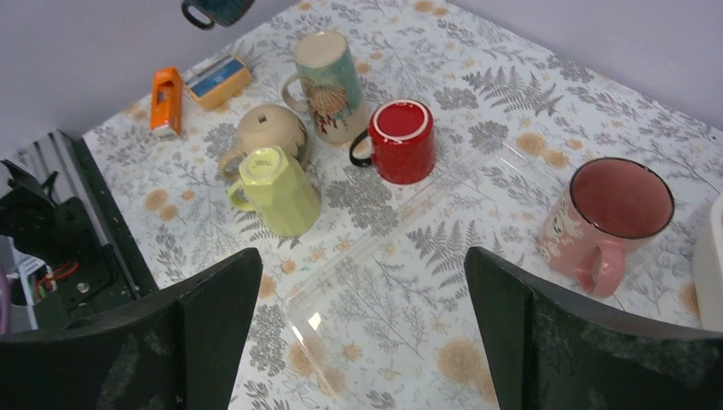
From the camera's spot, on which side of the beige mug at column 272, row 127 should I tell someone to look for the red mug at column 400, row 131, right or left?
=> right
If the arm must stay on the far side of the red mug at column 400, row 131 from the beige mug at column 272, row 127, which side of the red mug at column 400, row 131 should it be on, left or right?
=> right
